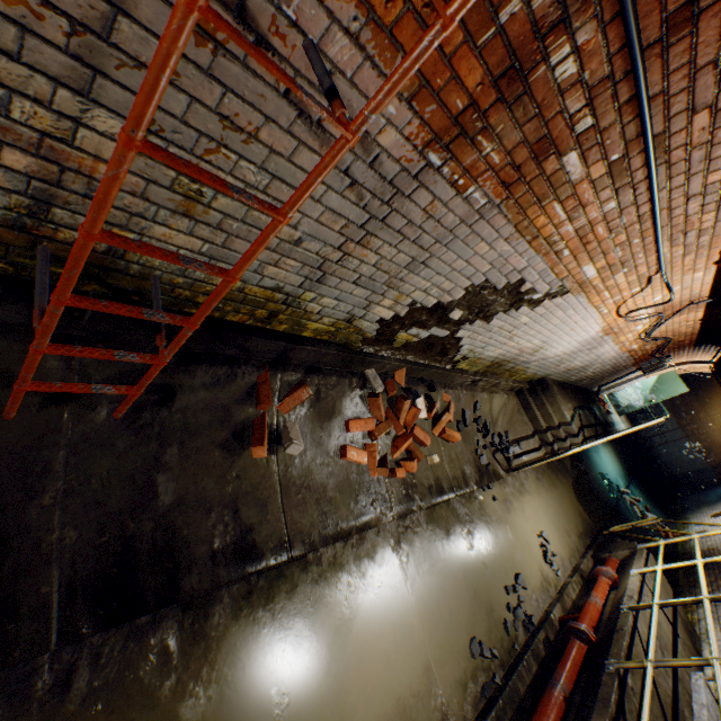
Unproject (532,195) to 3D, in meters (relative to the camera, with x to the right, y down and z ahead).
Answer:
(1.01, -0.97, 2.12)

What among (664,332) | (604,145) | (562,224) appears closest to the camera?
(604,145)

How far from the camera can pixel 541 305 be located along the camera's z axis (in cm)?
374

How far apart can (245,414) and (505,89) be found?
231 cm

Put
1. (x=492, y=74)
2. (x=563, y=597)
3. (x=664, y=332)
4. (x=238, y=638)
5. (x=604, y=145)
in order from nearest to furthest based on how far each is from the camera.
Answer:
(x=492, y=74)
(x=604, y=145)
(x=238, y=638)
(x=563, y=597)
(x=664, y=332)

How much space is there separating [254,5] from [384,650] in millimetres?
3707

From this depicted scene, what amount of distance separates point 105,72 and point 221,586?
2390mm

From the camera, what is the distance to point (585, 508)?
800 centimetres

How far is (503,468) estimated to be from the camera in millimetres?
5680

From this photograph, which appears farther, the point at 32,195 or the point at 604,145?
the point at 604,145

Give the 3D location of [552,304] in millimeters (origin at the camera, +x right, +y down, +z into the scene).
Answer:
(2025, -588, 3801)

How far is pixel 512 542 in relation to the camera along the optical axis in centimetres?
499

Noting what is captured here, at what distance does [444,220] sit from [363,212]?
0.53m

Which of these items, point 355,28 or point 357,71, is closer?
point 355,28

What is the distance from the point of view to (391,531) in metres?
3.45

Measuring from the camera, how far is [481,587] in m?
4.00

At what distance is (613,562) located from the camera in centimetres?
603

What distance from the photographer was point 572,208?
2350 millimetres

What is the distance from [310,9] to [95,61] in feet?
2.11

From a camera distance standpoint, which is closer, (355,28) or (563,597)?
(355,28)

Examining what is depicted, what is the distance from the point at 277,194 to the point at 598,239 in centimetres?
253

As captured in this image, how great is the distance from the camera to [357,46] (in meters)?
1.20

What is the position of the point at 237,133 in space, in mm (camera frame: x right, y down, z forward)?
(-455, -838, 1331)
